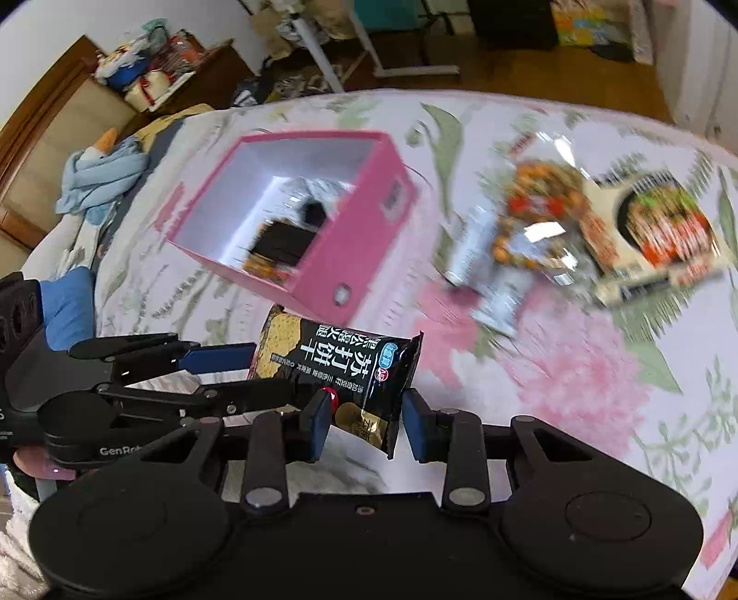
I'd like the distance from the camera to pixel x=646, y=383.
The camera is 23.5 cm from pixel x=646, y=383.

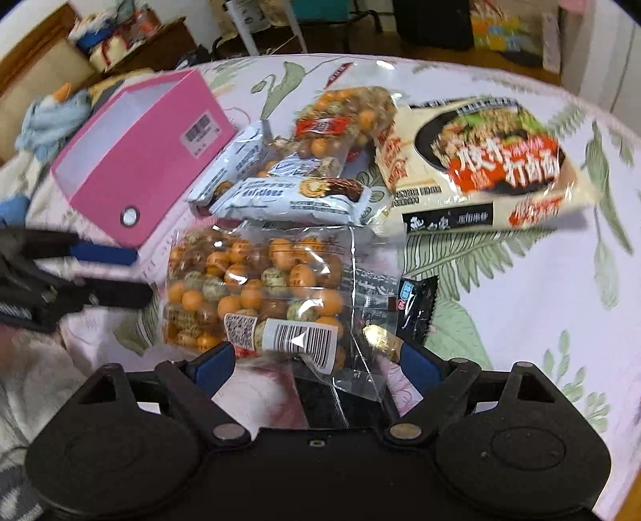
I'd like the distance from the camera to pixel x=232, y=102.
The camera is 39.2 cm from pixel x=232, y=102.

